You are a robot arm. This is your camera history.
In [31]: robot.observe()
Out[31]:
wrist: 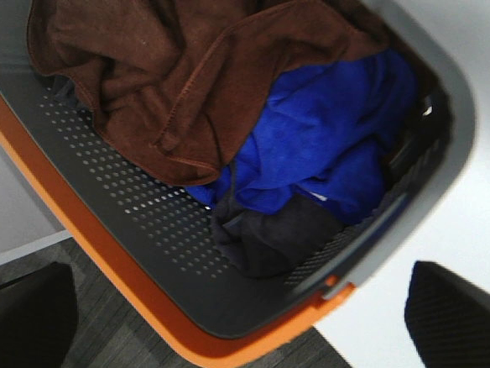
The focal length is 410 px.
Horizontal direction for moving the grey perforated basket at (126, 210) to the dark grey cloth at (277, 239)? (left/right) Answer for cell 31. right
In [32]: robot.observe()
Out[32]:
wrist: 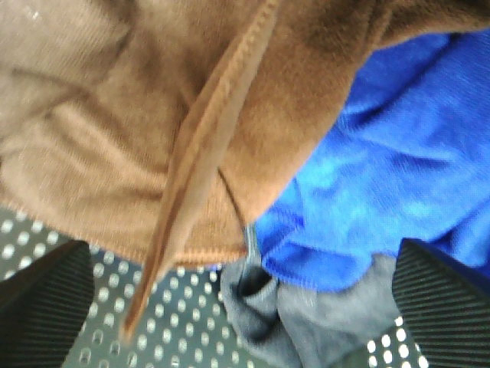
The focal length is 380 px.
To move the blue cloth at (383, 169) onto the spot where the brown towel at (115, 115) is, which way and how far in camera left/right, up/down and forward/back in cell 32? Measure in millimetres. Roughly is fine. 121 millimeters to the left, 25 millimeters up, 12 millimeters forward
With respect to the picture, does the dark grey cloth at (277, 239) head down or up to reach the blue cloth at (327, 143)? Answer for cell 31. up
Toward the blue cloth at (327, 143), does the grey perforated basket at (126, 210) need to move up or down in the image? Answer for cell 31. up
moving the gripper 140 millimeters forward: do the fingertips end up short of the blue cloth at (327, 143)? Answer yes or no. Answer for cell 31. yes
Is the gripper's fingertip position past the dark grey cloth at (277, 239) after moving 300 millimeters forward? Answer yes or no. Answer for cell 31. yes
